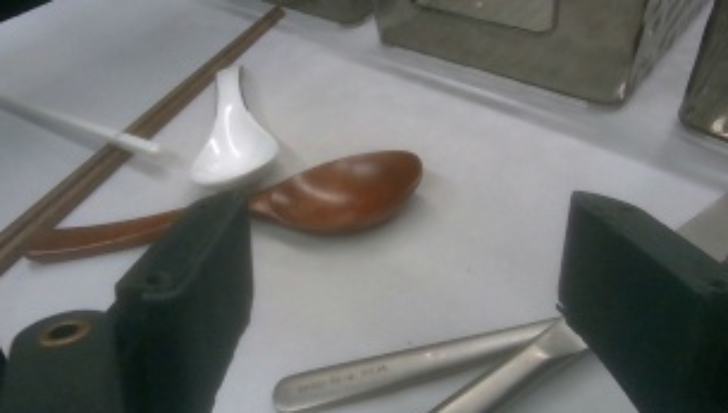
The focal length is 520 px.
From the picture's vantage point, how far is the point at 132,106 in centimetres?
31.8

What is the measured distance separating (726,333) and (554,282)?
121 mm

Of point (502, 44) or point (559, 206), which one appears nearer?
point (559, 206)

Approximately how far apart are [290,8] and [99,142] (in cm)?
16.4

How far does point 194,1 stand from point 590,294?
41.2cm

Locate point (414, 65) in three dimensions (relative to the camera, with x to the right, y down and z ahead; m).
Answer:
(0.029, -0.081, 0.296)

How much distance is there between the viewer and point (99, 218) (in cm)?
25.1

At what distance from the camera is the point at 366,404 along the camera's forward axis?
0.167 metres

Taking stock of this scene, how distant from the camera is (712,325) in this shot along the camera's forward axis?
0.067 meters

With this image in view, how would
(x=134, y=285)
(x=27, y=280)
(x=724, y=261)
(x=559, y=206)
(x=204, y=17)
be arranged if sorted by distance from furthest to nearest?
1. (x=204, y=17)
2. (x=27, y=280)
3. (x=559, y=206)
4. (x=724, y=261)
5. (x=134, y=285)

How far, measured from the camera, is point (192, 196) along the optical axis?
0.822 ft

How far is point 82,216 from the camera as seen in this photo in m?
0.254

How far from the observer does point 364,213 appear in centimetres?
20.6

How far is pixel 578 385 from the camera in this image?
0.525 feet

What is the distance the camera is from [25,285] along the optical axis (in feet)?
0.749

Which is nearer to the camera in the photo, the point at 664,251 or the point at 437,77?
the point at 664,251

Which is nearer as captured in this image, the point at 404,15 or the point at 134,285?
the point at 134,285

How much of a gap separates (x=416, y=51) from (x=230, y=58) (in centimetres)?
12.3

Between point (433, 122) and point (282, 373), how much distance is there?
0.463 feet

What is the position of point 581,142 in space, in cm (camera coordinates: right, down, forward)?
(9.7, -2.9, 23.1)

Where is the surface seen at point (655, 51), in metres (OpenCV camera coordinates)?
(0.137, -0.073, 0.242)

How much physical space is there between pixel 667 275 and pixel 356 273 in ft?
0.457

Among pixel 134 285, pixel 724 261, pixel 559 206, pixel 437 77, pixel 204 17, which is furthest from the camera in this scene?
pixel 204 17
